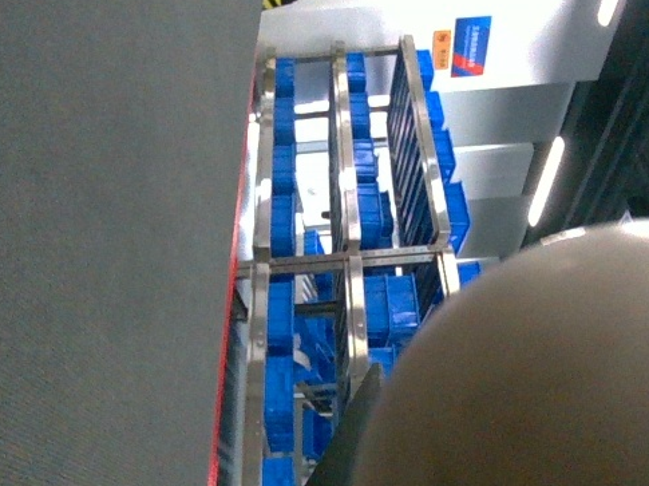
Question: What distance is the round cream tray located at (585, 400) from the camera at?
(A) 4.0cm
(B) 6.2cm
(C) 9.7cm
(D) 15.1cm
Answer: B

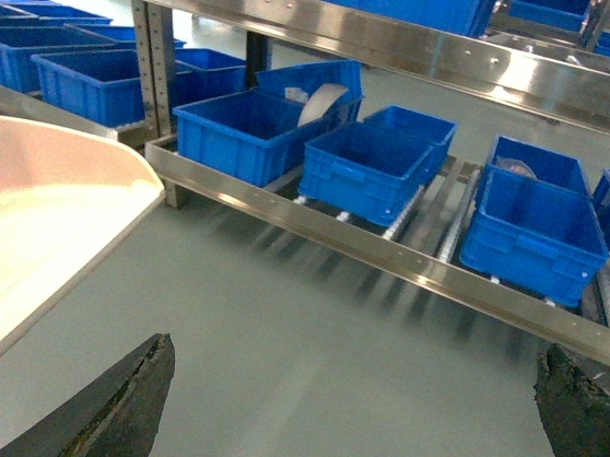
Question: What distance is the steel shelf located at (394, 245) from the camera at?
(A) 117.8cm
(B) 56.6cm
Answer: A

